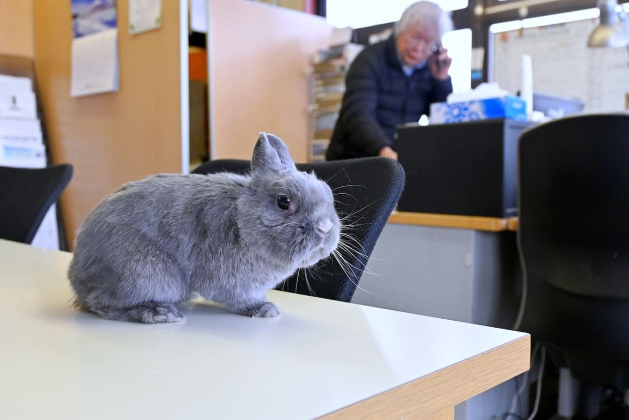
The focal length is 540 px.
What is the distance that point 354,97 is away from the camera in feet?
7.61

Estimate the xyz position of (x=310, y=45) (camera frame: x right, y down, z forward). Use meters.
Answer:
(-0.02, -0.90, 2.97)

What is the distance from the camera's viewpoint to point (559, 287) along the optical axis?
1421 mm

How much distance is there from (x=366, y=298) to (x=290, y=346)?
140 cm

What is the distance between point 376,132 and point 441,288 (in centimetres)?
78

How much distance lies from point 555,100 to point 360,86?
2.78 feet

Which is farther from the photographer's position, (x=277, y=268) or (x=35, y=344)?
(x=277, y=268)

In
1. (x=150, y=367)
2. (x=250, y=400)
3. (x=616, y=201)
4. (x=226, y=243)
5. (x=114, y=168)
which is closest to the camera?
(x=250, y=400)

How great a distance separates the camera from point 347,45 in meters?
2.95

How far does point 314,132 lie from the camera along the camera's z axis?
2.98 m

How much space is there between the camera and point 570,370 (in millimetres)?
1509

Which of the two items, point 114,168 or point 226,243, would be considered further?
point 114,168

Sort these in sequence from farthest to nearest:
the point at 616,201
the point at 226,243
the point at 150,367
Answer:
1. the point at 616,201
2. the point at 226,243
3. the point at 150,367

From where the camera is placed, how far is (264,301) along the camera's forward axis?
663 mm

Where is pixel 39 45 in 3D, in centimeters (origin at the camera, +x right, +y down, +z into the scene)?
(-149, -89, 295)

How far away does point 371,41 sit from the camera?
132 inches

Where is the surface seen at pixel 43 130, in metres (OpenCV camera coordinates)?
(-1.48, -0.43, 2.97)

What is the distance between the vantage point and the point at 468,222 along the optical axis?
162 centimetres

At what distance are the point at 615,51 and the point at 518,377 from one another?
1.71 meters

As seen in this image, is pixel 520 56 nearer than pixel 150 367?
No

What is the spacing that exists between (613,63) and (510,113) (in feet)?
4.14

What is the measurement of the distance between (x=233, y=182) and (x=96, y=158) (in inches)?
88.4

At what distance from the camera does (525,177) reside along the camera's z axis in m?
1.42
